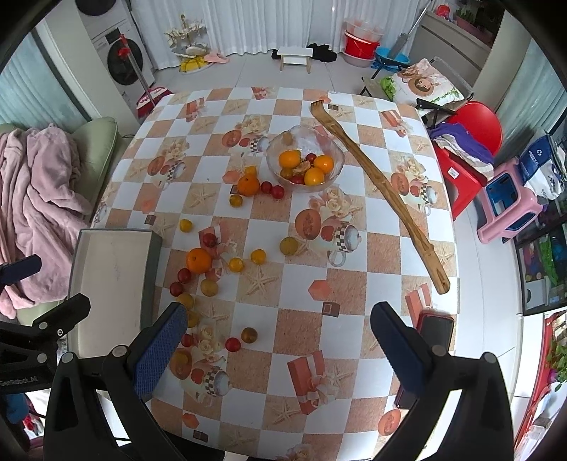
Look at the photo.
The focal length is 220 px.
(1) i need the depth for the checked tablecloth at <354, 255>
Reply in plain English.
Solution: The camera's distance to the checked tablecloth at <354, 255> comes out to 0.321 m.
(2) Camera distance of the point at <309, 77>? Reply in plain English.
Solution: The z-distance from the camera to the point at <309, 77> is 1.374 m.
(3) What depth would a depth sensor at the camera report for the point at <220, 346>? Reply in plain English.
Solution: Measured from the camera, the point at <220, 346> is 0.285 m away.
